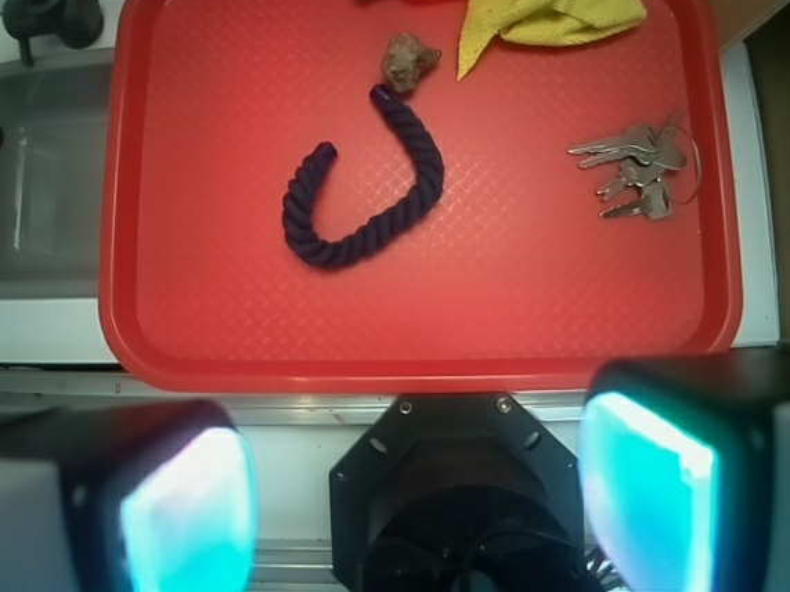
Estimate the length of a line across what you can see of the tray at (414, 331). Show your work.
Physical span ≈ 41.0 cm
Opposite edges: (106, 167), (730, 164)
Span in the image = √((730 − 106)² + (167 − 164)²) = 624 px
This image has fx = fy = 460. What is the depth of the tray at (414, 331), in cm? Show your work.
Depth = focal length × physical span ÷ span in the image = 460 × 41.0 ÷ 624 = 30.2 cm
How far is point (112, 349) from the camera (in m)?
0.28
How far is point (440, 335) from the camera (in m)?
0.30
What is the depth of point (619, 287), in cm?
30.1
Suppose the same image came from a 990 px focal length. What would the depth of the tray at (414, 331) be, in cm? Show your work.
Depth = focal length × physical span ÷ span in the image = 990 × 41.0 ÷ 624 = 65.0 cm
